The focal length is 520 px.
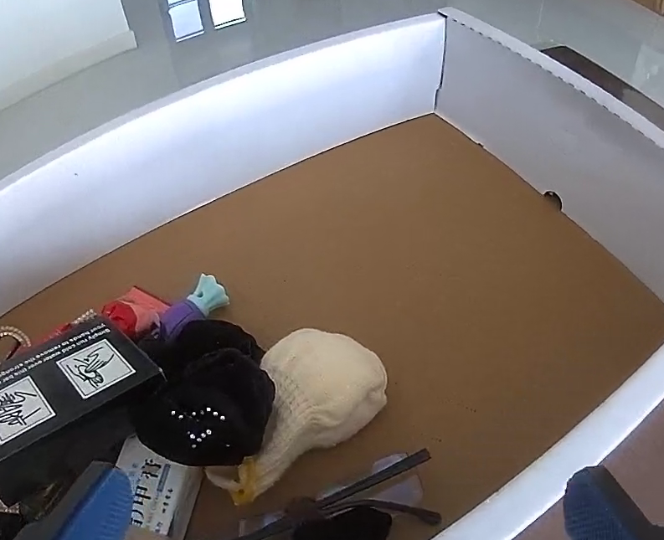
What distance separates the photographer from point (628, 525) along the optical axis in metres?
0.073

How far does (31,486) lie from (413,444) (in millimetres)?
193

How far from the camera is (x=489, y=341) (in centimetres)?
29.5

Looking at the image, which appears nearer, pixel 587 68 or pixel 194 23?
pixel 587 68

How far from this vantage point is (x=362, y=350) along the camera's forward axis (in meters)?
0.259

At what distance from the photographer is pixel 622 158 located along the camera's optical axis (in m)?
0.297

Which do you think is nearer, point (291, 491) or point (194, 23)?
point (291, 491)

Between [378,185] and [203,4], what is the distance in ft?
7.021

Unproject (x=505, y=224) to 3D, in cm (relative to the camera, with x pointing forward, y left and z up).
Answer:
(35.6, -12.4, 3.4)

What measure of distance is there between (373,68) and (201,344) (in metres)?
0.253

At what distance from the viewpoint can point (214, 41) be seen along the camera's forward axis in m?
1.787

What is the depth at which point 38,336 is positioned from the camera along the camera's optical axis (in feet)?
1.032

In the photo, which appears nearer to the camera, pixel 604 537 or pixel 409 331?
pixel 604 537

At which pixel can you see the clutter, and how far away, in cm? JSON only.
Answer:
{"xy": [168, 407], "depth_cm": 20.1}

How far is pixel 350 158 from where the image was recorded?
41.2cm

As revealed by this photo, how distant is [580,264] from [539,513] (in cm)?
22.5

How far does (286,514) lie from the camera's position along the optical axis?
0.223 m

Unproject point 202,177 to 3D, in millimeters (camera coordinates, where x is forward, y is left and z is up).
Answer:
(364, 94, 69)
